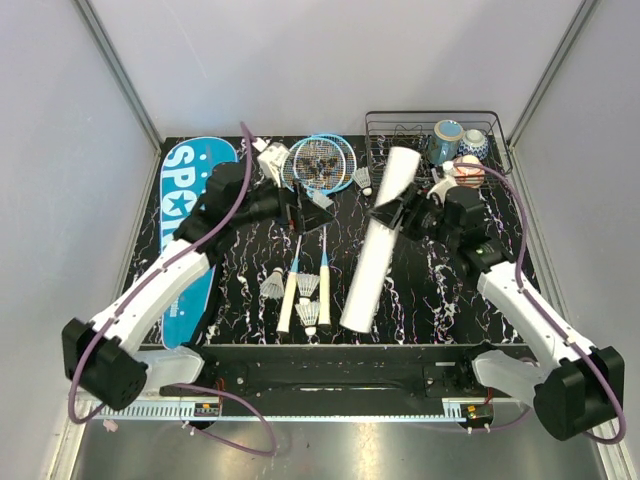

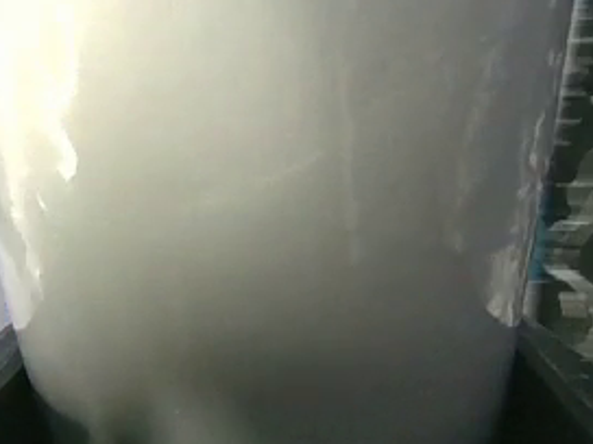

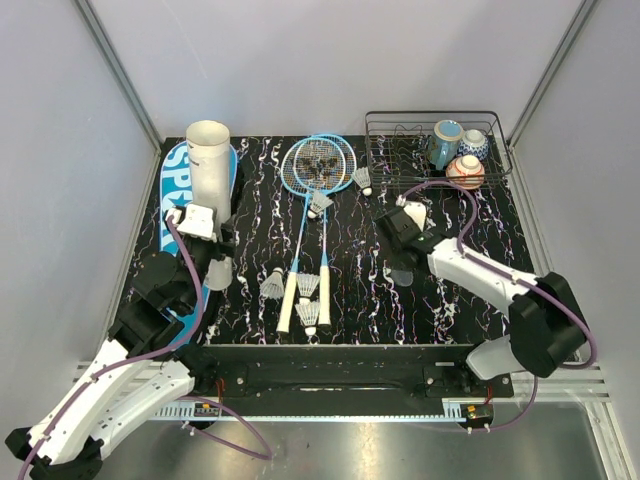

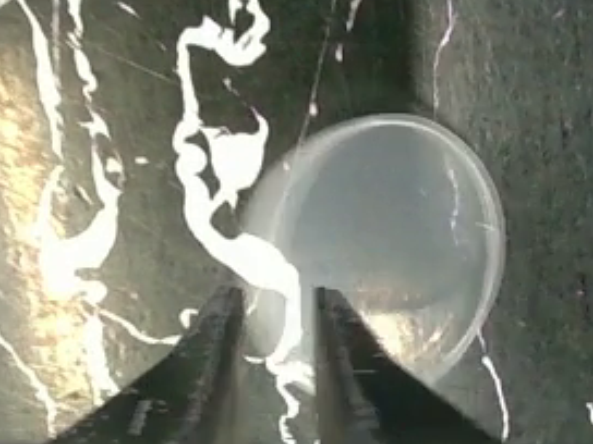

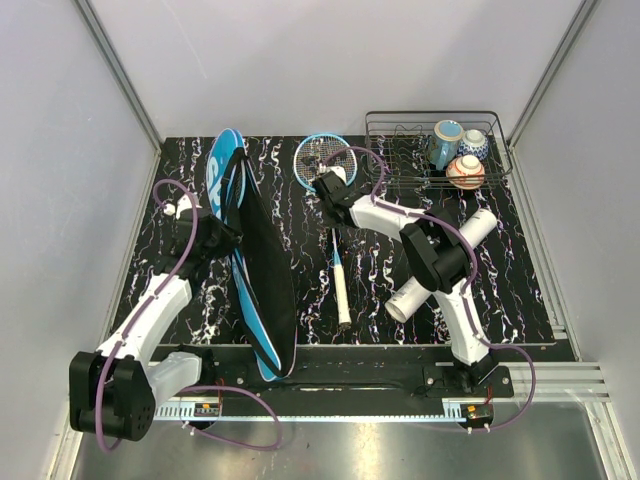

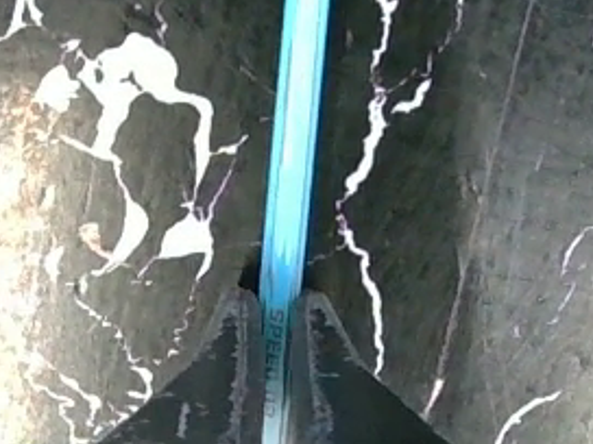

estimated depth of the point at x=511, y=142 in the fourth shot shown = 21 centimeters
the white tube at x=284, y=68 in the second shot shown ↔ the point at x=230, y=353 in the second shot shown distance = 3 centimeters
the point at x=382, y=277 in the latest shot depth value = 15 centimeters
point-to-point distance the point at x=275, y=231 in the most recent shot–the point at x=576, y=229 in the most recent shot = 5 centimeters
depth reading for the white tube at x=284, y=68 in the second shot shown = 6 centimeters
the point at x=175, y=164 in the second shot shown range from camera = 7 centimeters
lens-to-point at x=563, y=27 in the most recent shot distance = 14 centimeters
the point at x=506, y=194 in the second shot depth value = 8 centimeters
